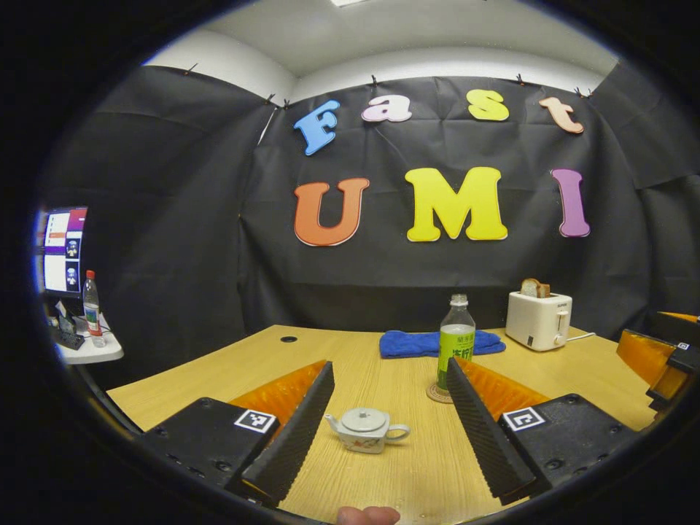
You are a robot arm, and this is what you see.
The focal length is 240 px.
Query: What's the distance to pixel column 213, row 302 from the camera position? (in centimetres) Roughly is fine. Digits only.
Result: 80
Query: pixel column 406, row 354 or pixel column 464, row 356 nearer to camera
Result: pixel column 464, row 356
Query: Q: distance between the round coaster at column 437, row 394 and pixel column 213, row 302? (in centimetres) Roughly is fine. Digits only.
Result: 85
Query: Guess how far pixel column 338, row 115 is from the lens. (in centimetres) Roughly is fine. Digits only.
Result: 95
